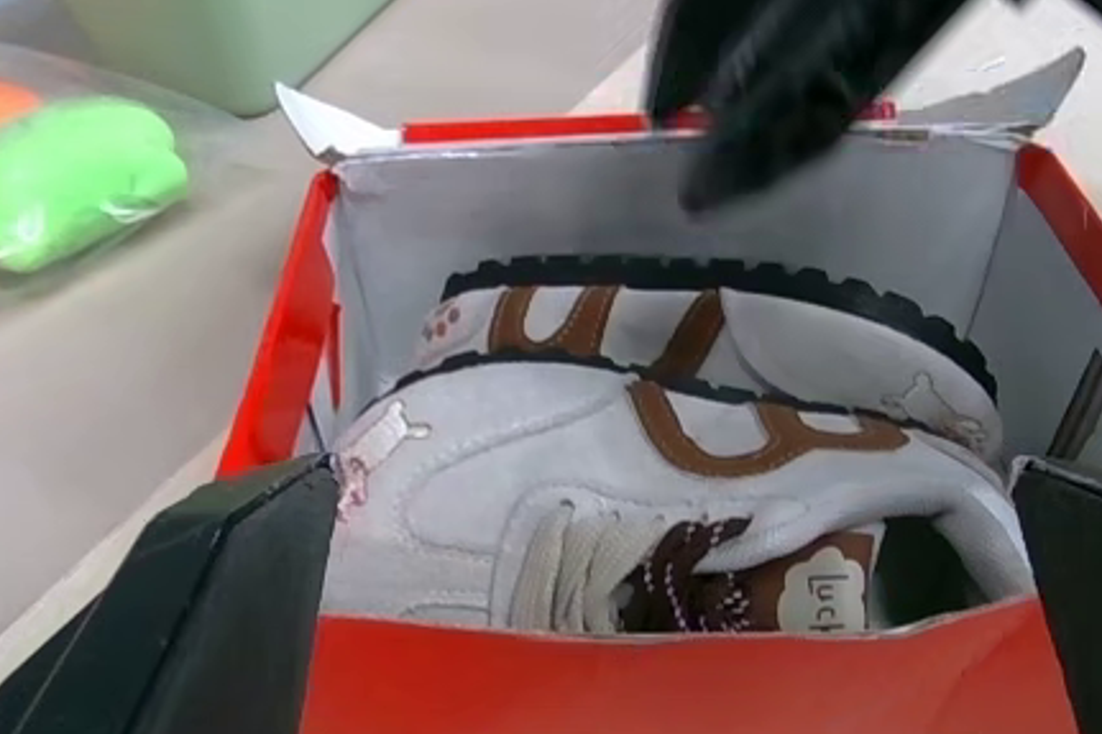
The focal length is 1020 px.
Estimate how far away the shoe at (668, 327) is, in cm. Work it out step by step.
Actual size ≈ 13.5 cm
Opposite edges: (445, 291), (992, 381)
Apparent size = sqrt((992 - 445)^2 + (381 - 291)^2) = 554 px
Distance = focal length * actual size / apparent size = 1020 * 13.5 / 554 = 24.9 cm
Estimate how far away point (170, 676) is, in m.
0.06
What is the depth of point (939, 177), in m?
0.27
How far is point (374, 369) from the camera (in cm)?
28.9
